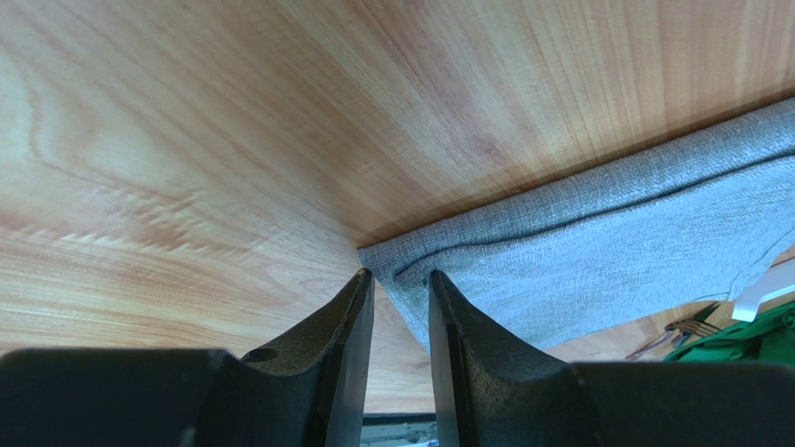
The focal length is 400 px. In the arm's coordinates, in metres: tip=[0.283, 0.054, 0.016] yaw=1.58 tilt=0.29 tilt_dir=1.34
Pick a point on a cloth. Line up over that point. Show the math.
Cloth: pixel (649, 234)
Spot straight below the gripper: (400, 275)
Offset right in the image ≈ 0.114 m
Offset up in the image ≈ -0.013 m (measured in the arm's xy plane; from this camera angle, the point appears above the landing spot)
Image right, in the arm's axes = (cos(yaw), sin(yaw)) = (cos(1.58), sin(1.58)) = (-0.009, 1.000)
Image up, in the arm's axes = (-sin(yaw), cos(yaw)) = (-1.000, -0.009)
Move = offset right * image right + offset up * image up = 0.114 * (-0.009, 1.000) + (-0.013) * (-1.000, -0.009) = (0.012, 0.114) m
New position = tip + move = (0.283, 0.054) + (0.012, 0.114) = (0.295, 0.168) m
Length of the move = sqrt(0.012^2 + 0.114^2) = 0.115 m
Lined up before the move (within 0.02 m)? 0.115 >= 0.02, so no
